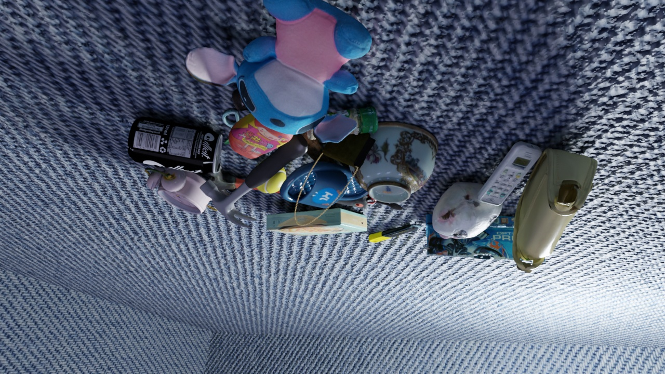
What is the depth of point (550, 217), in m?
0.756
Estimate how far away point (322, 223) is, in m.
1.090
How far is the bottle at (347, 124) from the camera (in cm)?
72.6
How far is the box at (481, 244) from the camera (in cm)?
105.5
